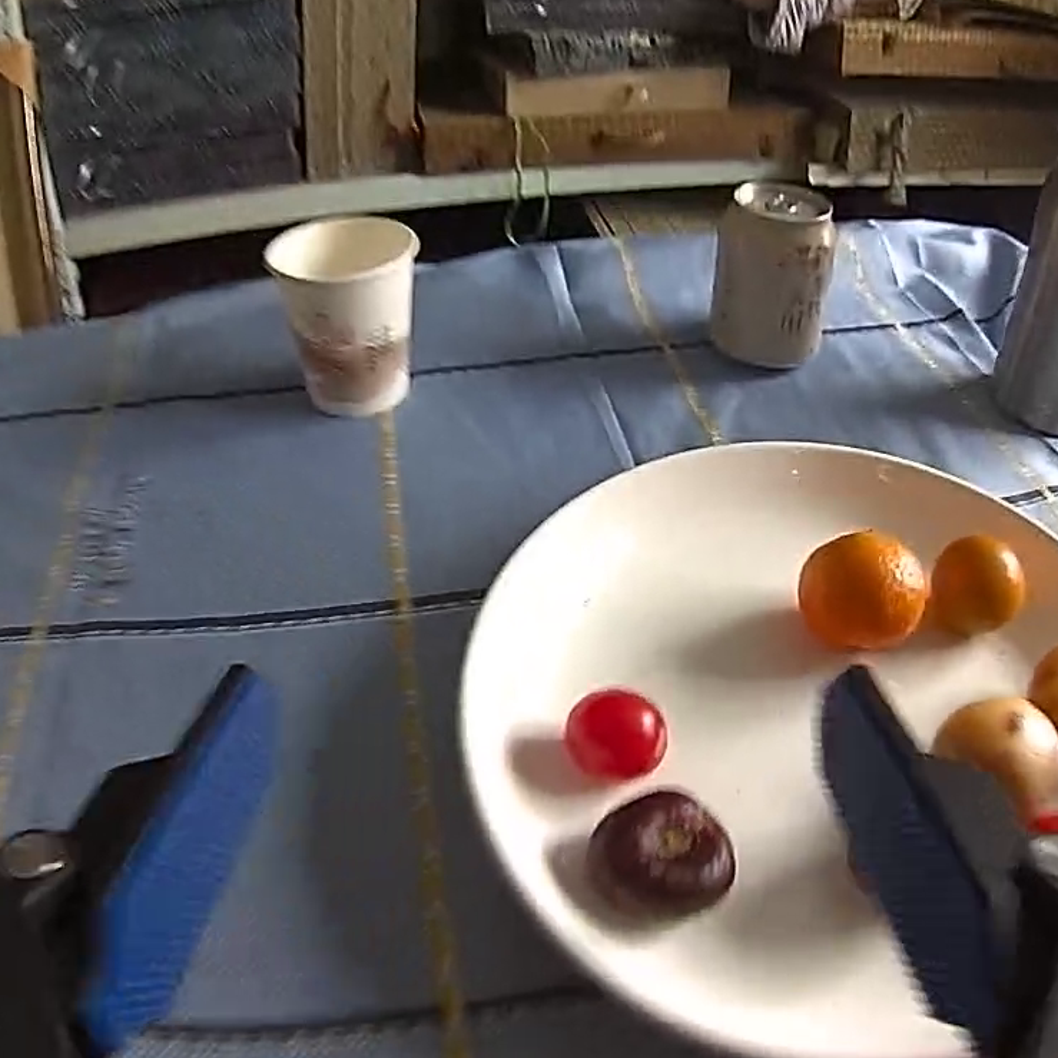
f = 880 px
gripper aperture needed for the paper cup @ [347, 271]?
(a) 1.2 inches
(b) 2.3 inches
(b)
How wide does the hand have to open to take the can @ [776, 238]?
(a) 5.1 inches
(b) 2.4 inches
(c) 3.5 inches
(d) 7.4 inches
(b)
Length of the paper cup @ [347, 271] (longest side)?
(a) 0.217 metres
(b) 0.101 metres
(b)
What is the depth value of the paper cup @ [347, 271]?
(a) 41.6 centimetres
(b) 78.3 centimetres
(a)
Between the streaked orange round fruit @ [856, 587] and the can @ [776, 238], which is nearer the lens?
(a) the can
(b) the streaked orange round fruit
(b)
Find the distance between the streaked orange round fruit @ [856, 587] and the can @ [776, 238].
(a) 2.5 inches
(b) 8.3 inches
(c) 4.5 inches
(b)
